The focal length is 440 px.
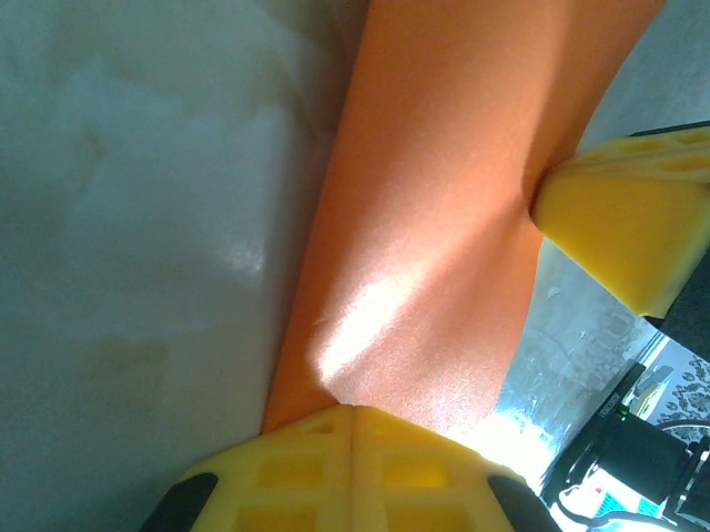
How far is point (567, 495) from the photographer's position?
37.1 cm

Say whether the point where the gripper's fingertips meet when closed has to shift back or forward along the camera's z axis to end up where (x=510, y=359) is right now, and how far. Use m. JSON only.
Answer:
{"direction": "forward", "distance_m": 0.061}

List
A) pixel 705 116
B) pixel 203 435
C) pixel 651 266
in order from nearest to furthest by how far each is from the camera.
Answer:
pixel 203 435 < pixel 651 266 < pixel 705 116

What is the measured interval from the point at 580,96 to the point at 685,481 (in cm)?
40.4

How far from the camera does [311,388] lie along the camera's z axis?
0.08 m

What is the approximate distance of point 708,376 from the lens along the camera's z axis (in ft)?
2.03

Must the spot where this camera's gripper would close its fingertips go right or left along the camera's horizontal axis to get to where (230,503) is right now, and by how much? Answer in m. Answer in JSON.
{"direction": "left", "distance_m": 0.016}

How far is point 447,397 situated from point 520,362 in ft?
0.18

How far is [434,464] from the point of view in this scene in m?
0.07

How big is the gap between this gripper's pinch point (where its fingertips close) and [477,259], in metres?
0.05

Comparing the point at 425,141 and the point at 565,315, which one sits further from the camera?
the point at 565,315

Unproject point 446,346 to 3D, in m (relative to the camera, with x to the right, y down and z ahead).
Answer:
(0.025, 0.020, 0.112)

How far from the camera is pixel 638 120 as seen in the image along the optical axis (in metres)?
0.15

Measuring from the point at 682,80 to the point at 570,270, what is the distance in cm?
8.7

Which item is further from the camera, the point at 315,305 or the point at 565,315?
the point at 565,315

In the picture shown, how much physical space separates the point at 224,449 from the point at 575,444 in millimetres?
393

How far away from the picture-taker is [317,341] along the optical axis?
0.08 metres

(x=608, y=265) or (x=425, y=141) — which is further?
(x=608, y=265)

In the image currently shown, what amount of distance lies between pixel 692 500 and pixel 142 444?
1.469 ft

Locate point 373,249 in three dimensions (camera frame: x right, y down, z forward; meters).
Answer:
(0.004, -0.003, 0.076)

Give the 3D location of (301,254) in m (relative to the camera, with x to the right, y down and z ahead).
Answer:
(-0.007, -0.002, 0.067)

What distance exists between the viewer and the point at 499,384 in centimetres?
15.6

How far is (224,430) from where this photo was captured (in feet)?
0.23

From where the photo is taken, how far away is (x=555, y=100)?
3.87 inches

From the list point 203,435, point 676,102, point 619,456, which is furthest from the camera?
point 619,456

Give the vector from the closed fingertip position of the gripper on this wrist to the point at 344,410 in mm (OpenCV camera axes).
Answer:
(-1, -6, -7)

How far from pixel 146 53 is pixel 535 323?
15.3 centimetres
